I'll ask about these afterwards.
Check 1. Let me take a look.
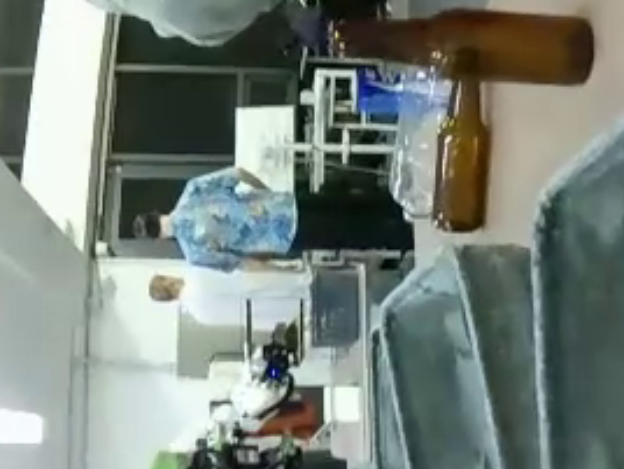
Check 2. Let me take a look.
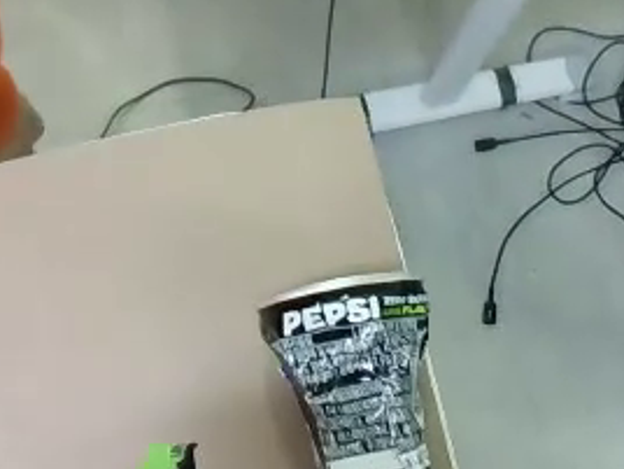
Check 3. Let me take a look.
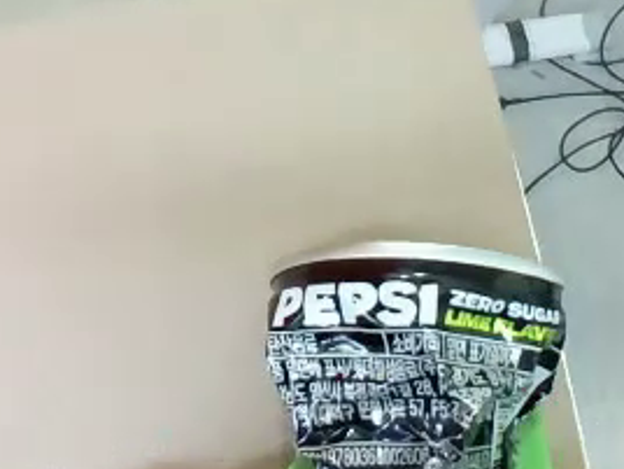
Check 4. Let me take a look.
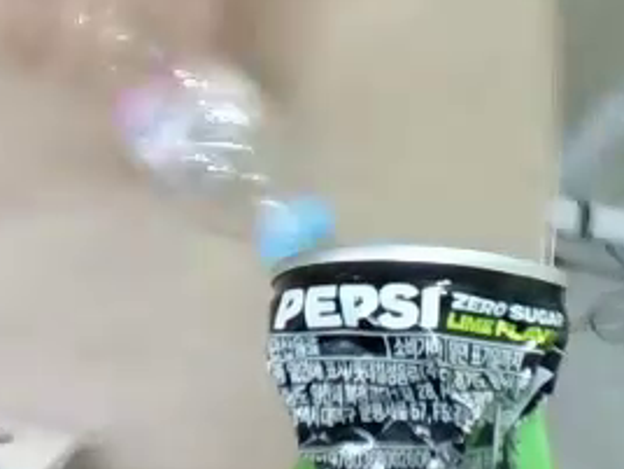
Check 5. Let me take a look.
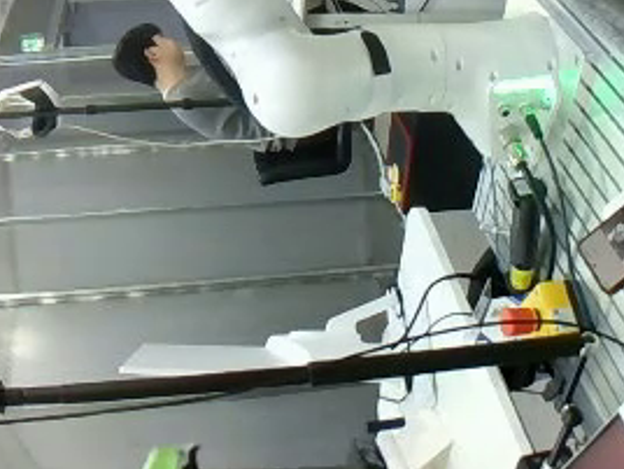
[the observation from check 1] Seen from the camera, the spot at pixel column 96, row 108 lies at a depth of 5.8 m.
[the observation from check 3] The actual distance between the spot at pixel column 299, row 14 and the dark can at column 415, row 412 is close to 0.1 m.
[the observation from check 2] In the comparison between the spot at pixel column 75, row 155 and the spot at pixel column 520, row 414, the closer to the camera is the spot at pixel column 75, row 155.
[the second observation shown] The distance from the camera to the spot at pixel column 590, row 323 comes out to 1.2 m.
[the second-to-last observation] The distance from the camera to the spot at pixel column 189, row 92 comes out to 0.3 m.
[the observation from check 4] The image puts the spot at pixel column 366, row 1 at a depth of 0.4 m.
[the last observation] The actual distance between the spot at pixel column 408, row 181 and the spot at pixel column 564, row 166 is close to 1.3 m.
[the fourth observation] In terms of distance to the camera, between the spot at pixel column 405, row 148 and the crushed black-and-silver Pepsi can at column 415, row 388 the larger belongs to the spot at pixel column 405, row 148.
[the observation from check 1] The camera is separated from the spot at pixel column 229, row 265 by 4.4 m.
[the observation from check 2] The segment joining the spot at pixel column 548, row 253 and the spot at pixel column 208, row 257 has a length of 1.0 m.
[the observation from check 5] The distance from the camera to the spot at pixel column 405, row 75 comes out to 1.0 m.
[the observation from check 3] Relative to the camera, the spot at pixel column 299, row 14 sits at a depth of 0.2 m.
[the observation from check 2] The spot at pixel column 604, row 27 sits 1.3 m from the camera.
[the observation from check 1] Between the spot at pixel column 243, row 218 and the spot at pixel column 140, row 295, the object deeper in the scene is the spot at pixel column 140, row 295.
